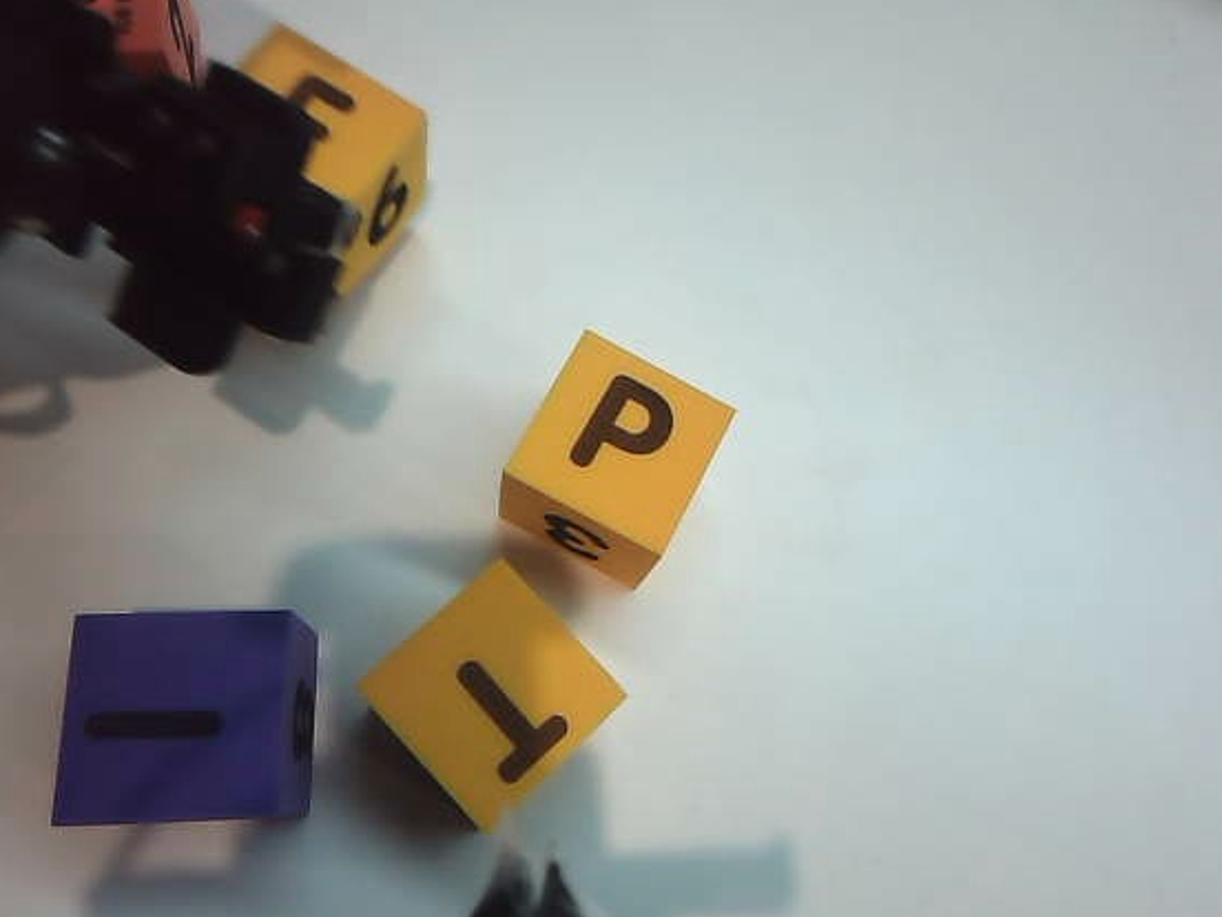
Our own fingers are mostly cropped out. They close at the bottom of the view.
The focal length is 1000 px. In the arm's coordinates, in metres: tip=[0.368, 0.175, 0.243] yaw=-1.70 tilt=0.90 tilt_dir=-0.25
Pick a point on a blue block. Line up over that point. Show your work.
Blue block: pixel (189, 707)
Where the gripper would land: (491, 864)
Gap right in the image ≈ -0.076 m
Gap up in the image ≈ 0.035 m
Image right, in the arm's axes = (cos(yaw), sin(yaw)) = (cos(-1.70), sin(-1.70)) = (-0.129, -0.992)
Image up, in the arm's axes = (-sin(yaw), cos(yaw)) = (0.992, -0.129)
Move = gap right × image right + gap up × image up = -0.076 × (-0.129, -0.992) + 0.035 × (0.992, -0.129) = (0.045, 0.071) m
New position = tip + move = (0.368, 0.175) + (0.045, 0.071) = (0.413, 0.246) m
Length of the move = √(0.045² + 0.071²) = 0.084 m
Already lined up (within 0.02 m)? 0.084 ≥ 0.02, so no
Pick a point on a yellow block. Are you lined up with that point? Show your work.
Yellow block: pixel (494, 692)
Where the gripper would land: (491, 864)
Gap right in the image ≈ -0.003 m
Gap up in the image ≈ 0.042 m
Image right, in the arm's axes = (cos(yaw), sin(yaw)) = (cos(-1.70), sin(-1.70)) = (-0.129, -0.992)
Image up, in the arm's axes = (-sin(yaw), cos(yaw)) = (0.992, -0.129)
Move = gap right × image right + gap up × image up = -0.003 × (-0.129, -0.992) + 0.042 × (0.992, -0.129) = (0.042, -0.002) m
New position = tip + move = (0.368, 0.175) + (0.042, -0.002) = (0.410, 0.173) m
Length of the move = √(0.042² + (-0.002)²) = 0.042 m
Lined up (within 0.02 m)? 0.042 ≥ 0.02, so no
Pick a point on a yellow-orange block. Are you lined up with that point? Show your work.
Yellow-orange block: pixel (373, 149)
Where the gripper would land: (491, 864)
Gap right in the image ≈ -0.047 m
Gap up in the image ≈ 0.189 m
Image right, in the arm's axes = (cos(yaw), sin(yaw)) = (cos(-1.70), sin(-1.70)) = (-0.129, -0.992)
Image up, in the arm's axes = (-sin(yaw), cos(yaw)) = (0.992, -0.129)
Move = gap right × image right + gap up × image up = -0.047 × (-0.129, -0.992) + 0.189 × (0.992, -0.129) = (0.194, 0.022) m
New position = tip + move = (0.368, 0.175) + (0.194, 0.022) = (0.562, 0.197) m
Length of the move = √(0.194² + 0.022²) = 0.195 m
Lined up (within 0.02 m)? 0.195 ≥ 0.02, so no
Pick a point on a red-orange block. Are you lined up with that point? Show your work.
Red-orange block: pixel (145, 1)
Where the gripper would land: (491, 864)
Gap right in the image ≈ -0.119 m
Gap up in the image ≈ 0.238 m
Image right, in the arm's axes = (cos(yaw), sin(yaw)) = (cos(-1.70), sin(-1.70)) = (-0.129, -0.992)
Image up, in the arm's axes = (-sin(yaw), cos(yaw)) = (0.992, -0.129)
Move = gap right × image right + gap up × image up = -0.119 × (-0.129, -0.992) + 0.238 × (0.992, -0.129) = (0.251, 0.087) m
New position = tip + move = (0.368, 0.175) + (0.251, 0.087) = (0.619, 0.262) m
Length of the move = √(0.251² + 0.087²) = 0.266 m
Lined up (within 0.02 m)? 0.266 ≥ 0.02, so no
